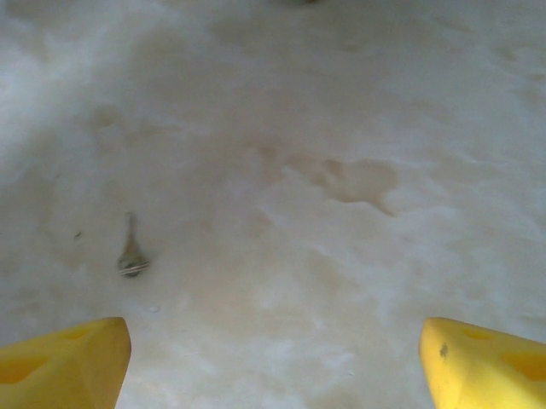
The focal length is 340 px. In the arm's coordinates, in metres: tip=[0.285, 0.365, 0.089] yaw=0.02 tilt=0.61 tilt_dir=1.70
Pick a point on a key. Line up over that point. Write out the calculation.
Key: pixel (130, 256)
Spot straight below the gripper: (285, 300)
Gap right in the picture ≈ -0.083 m
Gap up in the picture ≈ 0.023 m
Picture right, in the arm's axes = (cos(yaw), sin(yaw)) = (cos(0.02), sin(0.02)) = (1.000, 0.020)
Picture up, in the arm's axes = (-sin(yaw), cos(yaw)) = (-0.020, 1.000)
Move = gap right · picture right + gap up · picture up = -0.083 · (1.000, 0.020) + 0.023 · (-0.020, 1.000) = (-0.083, 0.021) m
Goal = tip + move = (0.285, 0.365) + (-0.083, 0.021) = (0.202, 0.386) m
Distance to move = √((-0.083)² + 0.021²) = 0.086 m
Lined up before the move (within 0.02 m)? 0.086 ≥ 0.02, so no
